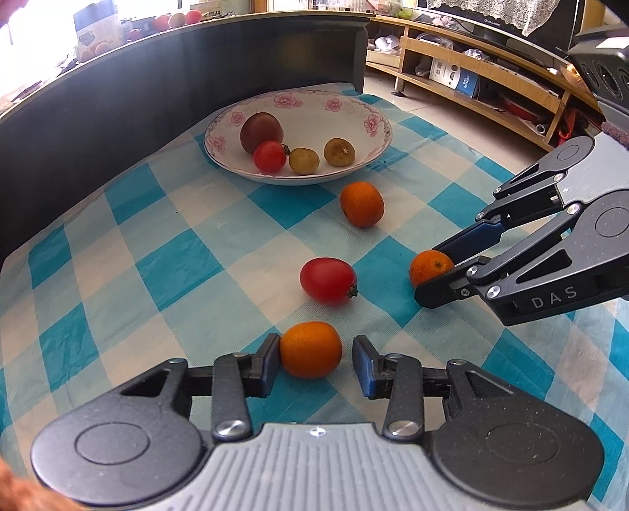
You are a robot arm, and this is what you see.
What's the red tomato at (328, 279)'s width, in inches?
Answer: 1.3
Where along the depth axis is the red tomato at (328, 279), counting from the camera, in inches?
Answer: 6.7
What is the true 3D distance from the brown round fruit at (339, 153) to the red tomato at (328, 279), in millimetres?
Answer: 134
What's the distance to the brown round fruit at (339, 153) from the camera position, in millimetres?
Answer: 245
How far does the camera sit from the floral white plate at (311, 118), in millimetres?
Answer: 305
